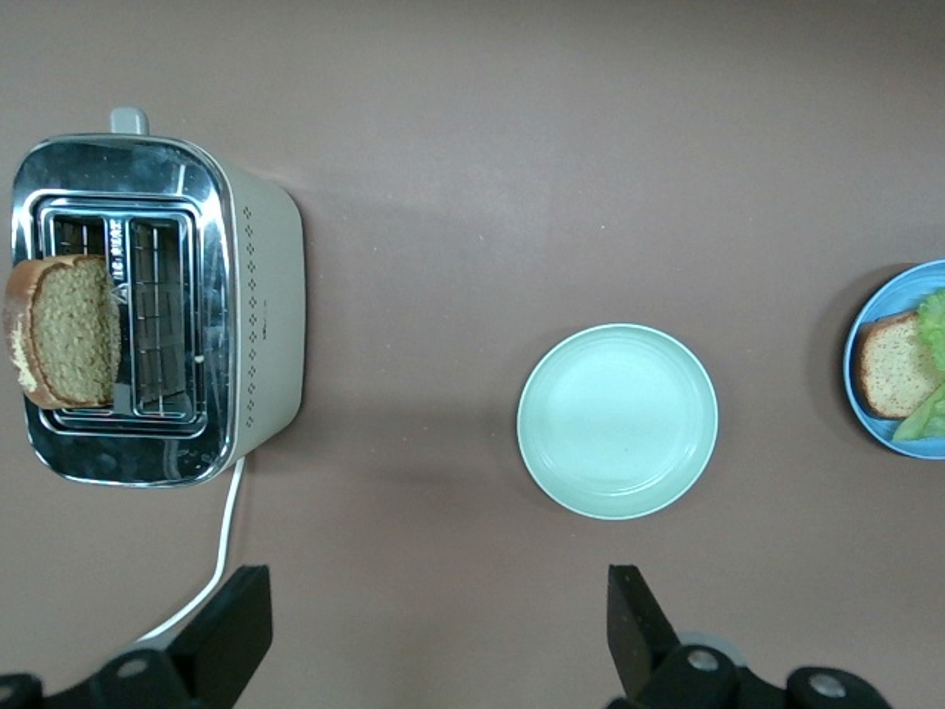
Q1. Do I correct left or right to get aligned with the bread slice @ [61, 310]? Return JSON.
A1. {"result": "left"}

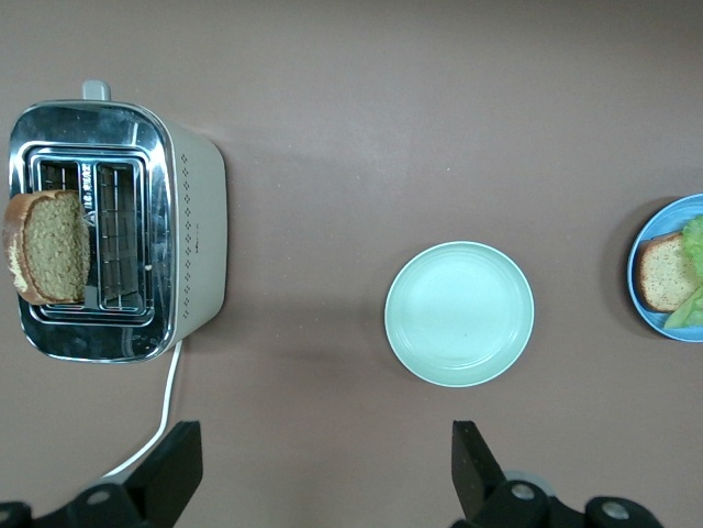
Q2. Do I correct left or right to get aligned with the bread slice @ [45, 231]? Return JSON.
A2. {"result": "left"}

